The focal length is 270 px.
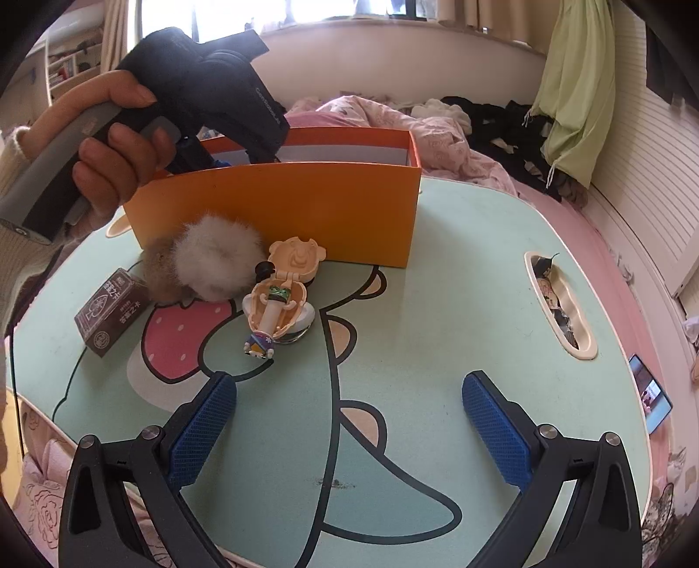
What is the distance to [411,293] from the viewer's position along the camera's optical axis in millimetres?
154

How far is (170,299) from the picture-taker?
0.142 meters

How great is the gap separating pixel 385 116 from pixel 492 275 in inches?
23.79

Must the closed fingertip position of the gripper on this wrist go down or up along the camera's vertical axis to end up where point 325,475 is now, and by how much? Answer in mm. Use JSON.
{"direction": "down", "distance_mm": 32}

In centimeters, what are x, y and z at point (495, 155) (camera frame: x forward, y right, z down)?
(85.1, 58.3, -55.7)

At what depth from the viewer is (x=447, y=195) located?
0.253 m

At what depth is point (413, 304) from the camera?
0.484 ft

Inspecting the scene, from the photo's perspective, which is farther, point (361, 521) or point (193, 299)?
point (193, 299)

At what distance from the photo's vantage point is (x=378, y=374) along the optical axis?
11.8 centimetres

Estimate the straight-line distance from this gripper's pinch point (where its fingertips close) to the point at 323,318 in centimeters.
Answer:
3.1

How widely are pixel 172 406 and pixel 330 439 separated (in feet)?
0.258

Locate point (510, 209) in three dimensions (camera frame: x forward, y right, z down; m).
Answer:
(0.242, 0.174, -0.092)

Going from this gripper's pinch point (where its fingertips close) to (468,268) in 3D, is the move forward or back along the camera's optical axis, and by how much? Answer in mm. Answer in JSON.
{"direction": "forward", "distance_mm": 41}

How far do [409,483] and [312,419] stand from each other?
48mm

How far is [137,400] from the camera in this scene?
10.0cm

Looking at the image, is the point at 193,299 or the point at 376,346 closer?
the point at 376,346

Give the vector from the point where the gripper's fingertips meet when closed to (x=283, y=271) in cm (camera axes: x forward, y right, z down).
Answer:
(0.5, -3.5, -4.9)

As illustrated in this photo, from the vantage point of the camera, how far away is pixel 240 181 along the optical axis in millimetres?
134

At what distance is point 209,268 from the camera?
0.438 feet

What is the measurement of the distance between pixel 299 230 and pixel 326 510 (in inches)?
5.69

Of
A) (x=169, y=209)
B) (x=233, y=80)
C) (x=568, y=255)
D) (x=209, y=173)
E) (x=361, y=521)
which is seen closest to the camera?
(x=361, y=521)

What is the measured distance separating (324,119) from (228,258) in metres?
0.335

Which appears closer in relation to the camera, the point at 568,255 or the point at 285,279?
the point at 285,279

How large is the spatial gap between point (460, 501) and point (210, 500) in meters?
0.099

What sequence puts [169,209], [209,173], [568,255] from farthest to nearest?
1. [568,255]
2. [169,209]
3. [209,173]

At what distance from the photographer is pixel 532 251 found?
0.611 feet

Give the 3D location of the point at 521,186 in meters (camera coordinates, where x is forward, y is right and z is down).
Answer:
(0.743, 0.603, -0.379)
